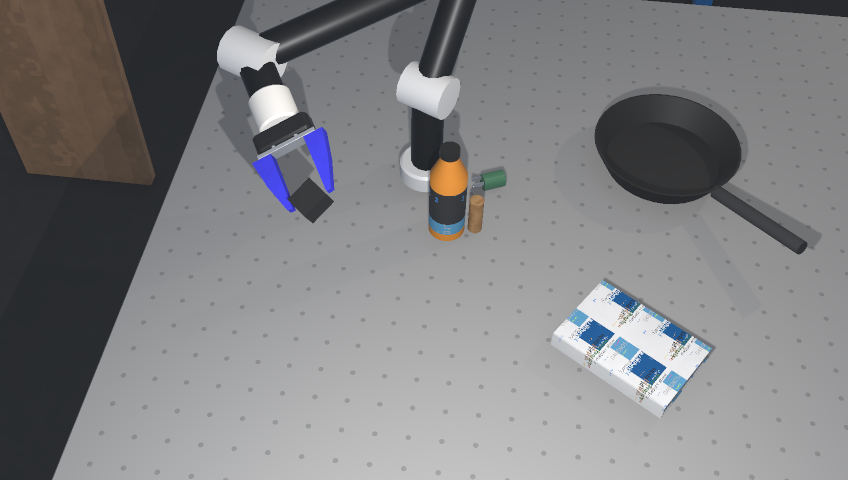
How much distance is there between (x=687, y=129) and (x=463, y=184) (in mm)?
482

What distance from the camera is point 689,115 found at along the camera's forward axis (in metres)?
1.619

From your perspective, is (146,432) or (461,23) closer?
(146,432)

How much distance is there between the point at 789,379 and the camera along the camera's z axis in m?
1.311

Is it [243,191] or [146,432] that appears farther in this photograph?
[243,191]

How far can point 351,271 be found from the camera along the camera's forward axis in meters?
1.423

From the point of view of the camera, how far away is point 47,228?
2639mm

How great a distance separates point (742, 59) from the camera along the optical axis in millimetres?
1756

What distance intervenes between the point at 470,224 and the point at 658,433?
425 millimetres

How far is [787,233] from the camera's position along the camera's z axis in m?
1.391

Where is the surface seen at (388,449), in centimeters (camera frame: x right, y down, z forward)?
(-4.7, 27.5, 123.4)

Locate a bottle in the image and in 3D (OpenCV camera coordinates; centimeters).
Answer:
[448, 194], at (3.6, -6.7, 138.1)

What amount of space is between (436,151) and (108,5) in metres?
2.240

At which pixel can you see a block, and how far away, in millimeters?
(310, 200), 1219 millimeters

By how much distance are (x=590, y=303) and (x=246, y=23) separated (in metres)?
0.894

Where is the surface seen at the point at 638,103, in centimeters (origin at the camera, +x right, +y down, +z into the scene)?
(37.1, -23.6, 162.2)

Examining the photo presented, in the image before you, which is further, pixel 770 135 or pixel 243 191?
pixel 770 135

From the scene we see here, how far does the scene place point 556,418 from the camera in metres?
1.267

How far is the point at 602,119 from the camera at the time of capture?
158.4cm
